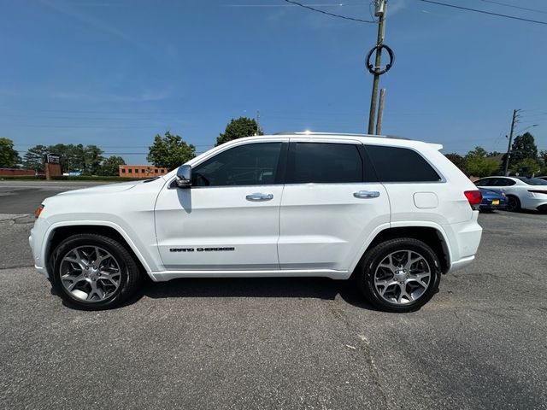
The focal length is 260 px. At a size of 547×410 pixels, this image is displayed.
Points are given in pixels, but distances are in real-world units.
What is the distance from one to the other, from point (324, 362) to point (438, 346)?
42.0 inches

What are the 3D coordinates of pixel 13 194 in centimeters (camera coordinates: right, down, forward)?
(-1529, -63, 1554)

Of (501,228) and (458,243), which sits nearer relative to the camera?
(458,243)

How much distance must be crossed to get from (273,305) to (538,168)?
257 ft

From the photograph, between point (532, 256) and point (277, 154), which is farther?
point (532, 256)

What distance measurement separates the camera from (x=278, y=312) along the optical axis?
286 centimetres

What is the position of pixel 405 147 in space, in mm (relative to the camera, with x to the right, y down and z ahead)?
(1458, -637, 2922)

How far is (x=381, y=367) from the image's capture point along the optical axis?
210cm

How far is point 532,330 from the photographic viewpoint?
8.50ft

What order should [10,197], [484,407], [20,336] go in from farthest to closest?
[10,197], [20,336], [484,407]

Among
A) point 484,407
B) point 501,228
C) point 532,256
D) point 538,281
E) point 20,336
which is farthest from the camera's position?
point 501,228

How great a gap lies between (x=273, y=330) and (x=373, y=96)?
8.46 m

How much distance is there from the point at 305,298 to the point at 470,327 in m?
1.67

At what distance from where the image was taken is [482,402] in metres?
1.80

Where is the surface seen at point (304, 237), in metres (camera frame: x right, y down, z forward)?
(0.33, 0.34, 2.76)

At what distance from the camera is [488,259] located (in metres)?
4.64

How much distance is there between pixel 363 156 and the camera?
2881mm

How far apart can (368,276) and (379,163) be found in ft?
4.01

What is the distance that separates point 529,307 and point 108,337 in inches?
176

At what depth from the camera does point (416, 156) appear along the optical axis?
2.89 meters

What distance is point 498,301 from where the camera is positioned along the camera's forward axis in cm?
315

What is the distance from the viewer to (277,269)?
285 cm

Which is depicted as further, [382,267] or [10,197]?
[10,197]
